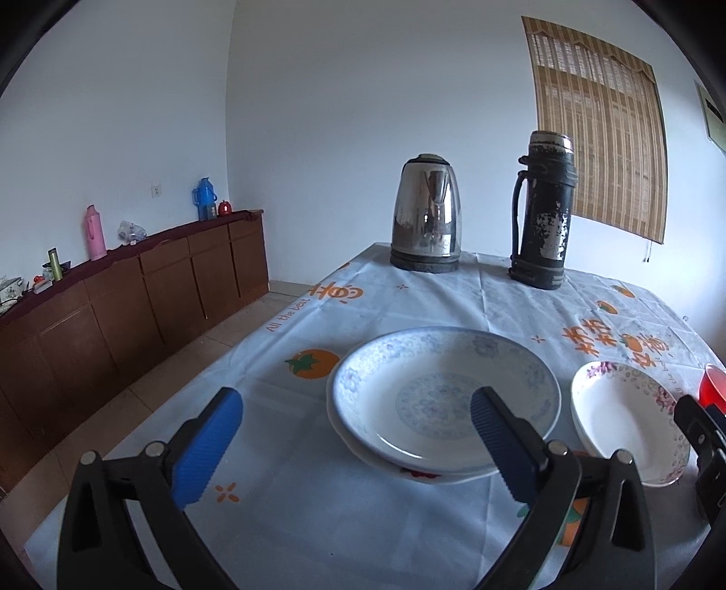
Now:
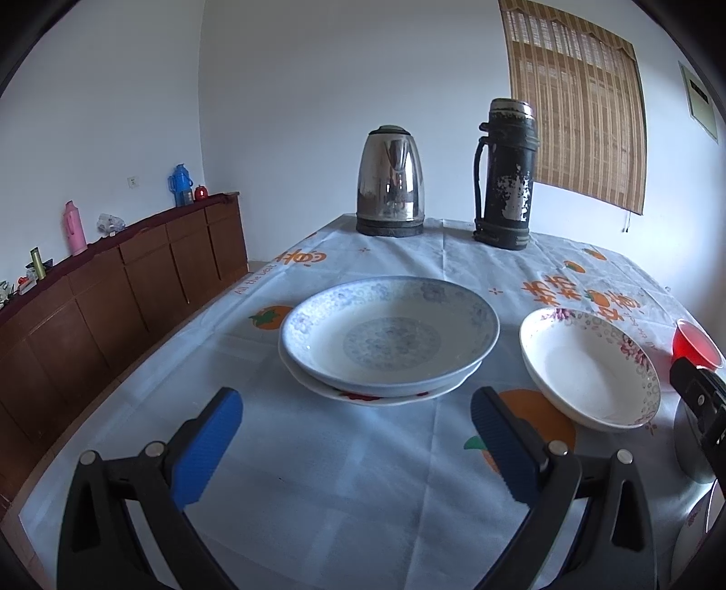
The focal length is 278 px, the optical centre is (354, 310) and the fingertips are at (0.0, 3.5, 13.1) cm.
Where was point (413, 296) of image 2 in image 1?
[465, 349]
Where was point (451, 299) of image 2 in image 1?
[504, 355]
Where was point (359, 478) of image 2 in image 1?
[416, 552]
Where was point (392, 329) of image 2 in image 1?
[446, 388]
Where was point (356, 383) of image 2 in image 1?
[414, 455]
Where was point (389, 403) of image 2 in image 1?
[450, 481]
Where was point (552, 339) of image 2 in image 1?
[596, 394]
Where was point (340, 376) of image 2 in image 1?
[396, 446]
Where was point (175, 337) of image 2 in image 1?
[201, 377]
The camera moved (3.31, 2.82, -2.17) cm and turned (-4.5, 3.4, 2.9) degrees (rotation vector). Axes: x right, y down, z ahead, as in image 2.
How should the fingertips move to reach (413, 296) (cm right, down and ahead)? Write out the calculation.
In image 1: (465, 349)
Lens distortion: too large to triangulate
Depth ≈ 29.1 cm
Right of the camera = (x - centre x) × depth / focal length = (413 - 354) × 29.1 / 278 = 6.2 cm
Down from the camera = (y - centre y) × depth / focal length = (296 - 310) × 29.1 / 278 = -1.5 cm
From the fingertips = (right, down, depth) - fingertips = (6.2, -1.5, 29.1) - (0.0, 3.5, 13.1) = (6.2, -5.0, 16.0) cm
Between the fingers? no
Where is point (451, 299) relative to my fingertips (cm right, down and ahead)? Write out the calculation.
In image 1: (504, 355)
Lens distortion: too large to triangulate
Depth ≈ 26.4 cm
Right of the camera ≈ 9.6 cm
Down from the camera ≈ -1.1 cm
From the fingertips = (right, down, depth) - fingertips = (9.6, -1.1, 26.4) - (0.0, 3.5, 13.1) = (9.6, -4.6, 13.3) cm
Between the fingers? no
